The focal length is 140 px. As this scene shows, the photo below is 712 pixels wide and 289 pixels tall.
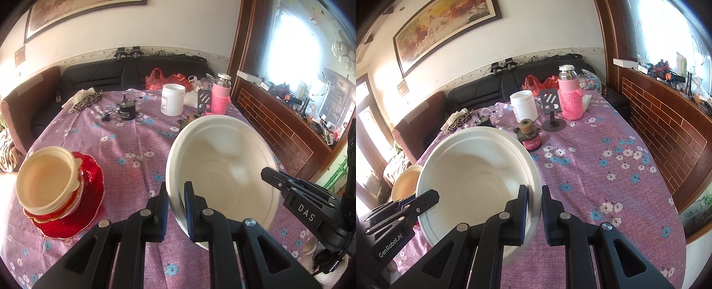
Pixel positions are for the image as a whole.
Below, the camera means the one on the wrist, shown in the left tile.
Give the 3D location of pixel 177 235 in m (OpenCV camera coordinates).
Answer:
(0.001, 0.154, 0.212)

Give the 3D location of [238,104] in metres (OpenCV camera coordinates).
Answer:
(0.667, -0.494, 1.309)

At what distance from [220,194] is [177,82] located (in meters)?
1.196

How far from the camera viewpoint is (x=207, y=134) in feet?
0.510

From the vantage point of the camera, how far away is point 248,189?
6.69 inches

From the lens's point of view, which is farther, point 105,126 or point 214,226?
point 105,126

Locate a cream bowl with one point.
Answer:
[47, 180]

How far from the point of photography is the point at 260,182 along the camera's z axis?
16.1 cm

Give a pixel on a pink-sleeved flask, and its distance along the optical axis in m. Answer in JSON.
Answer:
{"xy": [220, 93], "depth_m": 0.438}

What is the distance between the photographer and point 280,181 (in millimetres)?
119

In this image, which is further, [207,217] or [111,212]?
[111,212]

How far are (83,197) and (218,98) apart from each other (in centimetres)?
49.8

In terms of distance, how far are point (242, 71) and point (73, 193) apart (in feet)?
5.408

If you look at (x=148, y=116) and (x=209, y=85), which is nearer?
(x=148, y=116)

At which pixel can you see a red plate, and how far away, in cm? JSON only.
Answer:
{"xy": [89, 200], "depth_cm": 22.0}

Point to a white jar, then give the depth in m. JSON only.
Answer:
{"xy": [172, 99], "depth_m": 0.455}

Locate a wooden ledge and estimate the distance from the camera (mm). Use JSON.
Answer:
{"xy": [278, 124], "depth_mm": 815}

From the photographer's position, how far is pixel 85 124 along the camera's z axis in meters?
0.413

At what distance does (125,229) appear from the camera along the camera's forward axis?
61mm

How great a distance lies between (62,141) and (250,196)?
1.692 ft

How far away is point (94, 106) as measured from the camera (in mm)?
510

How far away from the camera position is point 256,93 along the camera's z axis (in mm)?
1005

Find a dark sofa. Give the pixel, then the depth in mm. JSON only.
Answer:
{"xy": [100, 73], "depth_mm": 1137}
